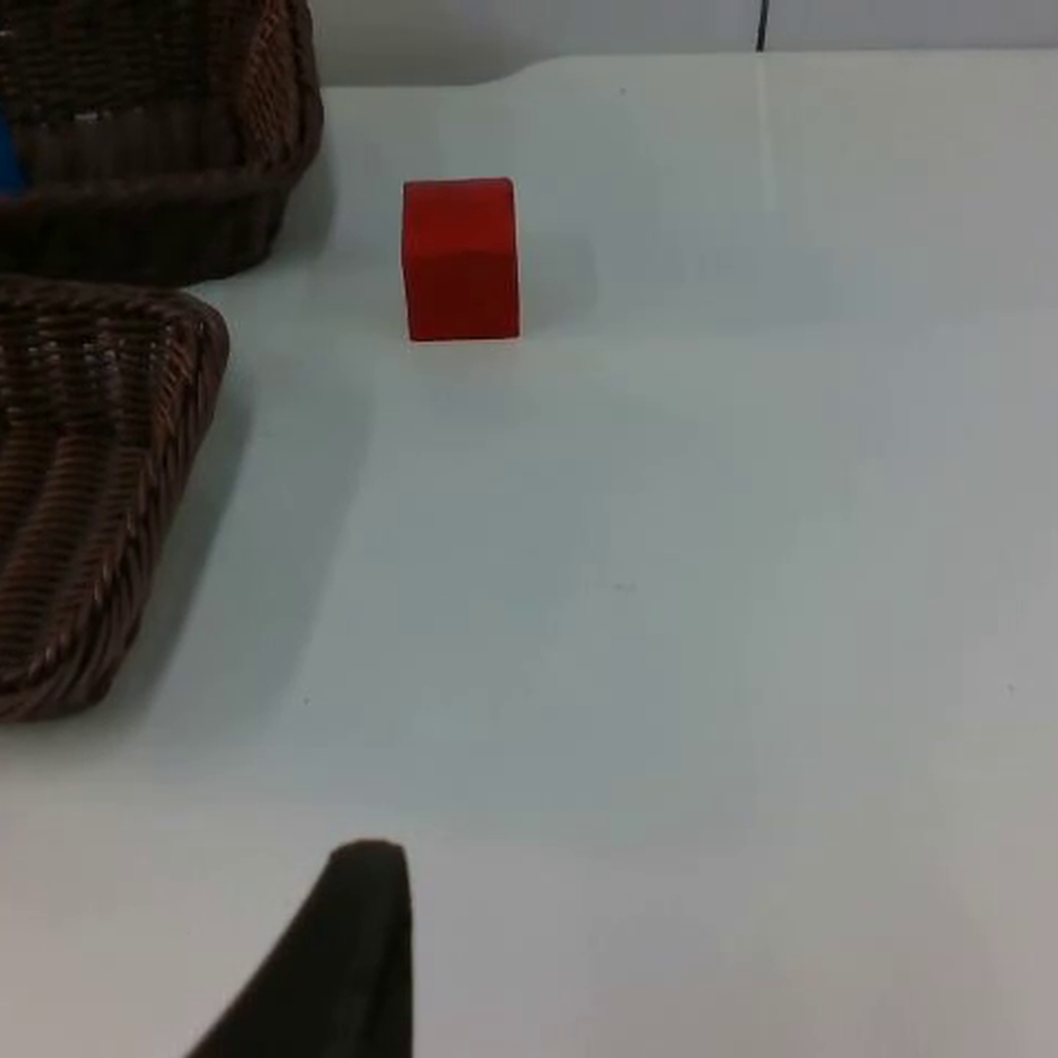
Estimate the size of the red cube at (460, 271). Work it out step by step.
Real size ≈ 6.8 cm
Edges: (460, 179), (460, 340)
Apparent size = 340 - 179 = 161 px
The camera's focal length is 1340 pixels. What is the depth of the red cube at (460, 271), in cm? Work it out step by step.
Depth = focal length * real size / apparent size = 1340 * 6.8 / 161 = 56.6 cm
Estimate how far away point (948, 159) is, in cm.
65.5
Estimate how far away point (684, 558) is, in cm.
50.6
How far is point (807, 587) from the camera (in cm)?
49.3
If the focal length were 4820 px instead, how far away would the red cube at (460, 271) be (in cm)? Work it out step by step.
Depth = focal length * real size / apparent size = 4820 * 6.8 / 161 = 203.6 cm
